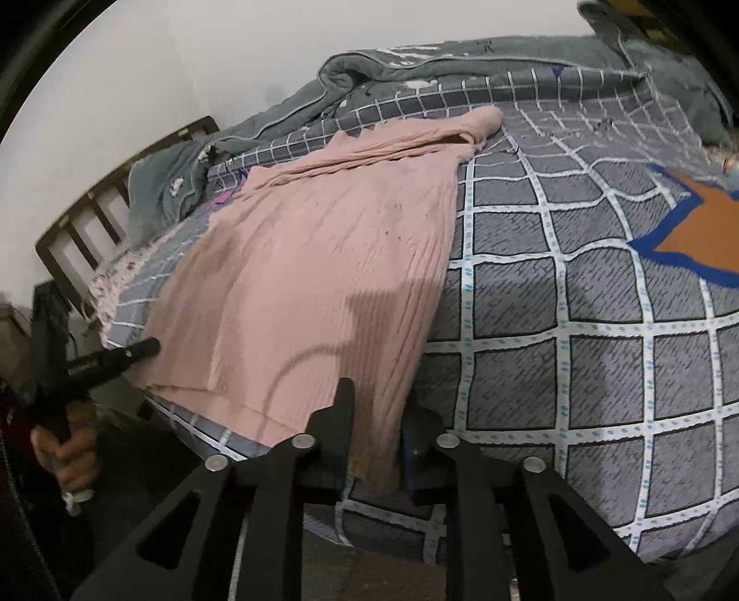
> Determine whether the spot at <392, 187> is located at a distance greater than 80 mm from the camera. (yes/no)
Yes
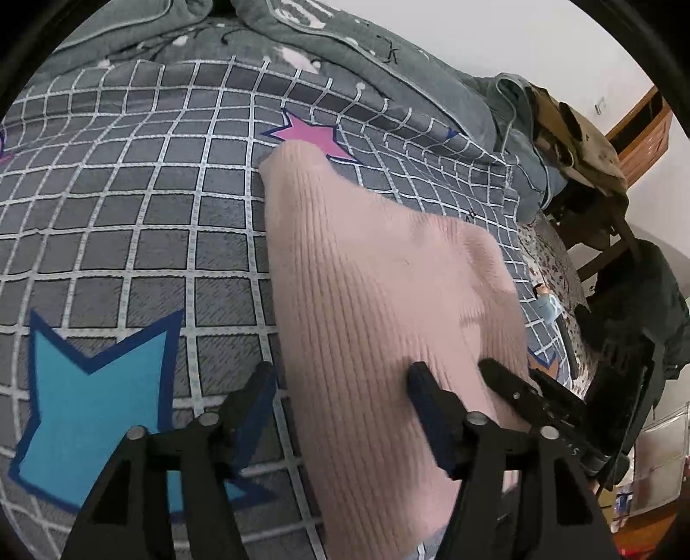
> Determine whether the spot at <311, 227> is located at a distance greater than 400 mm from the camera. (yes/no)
No
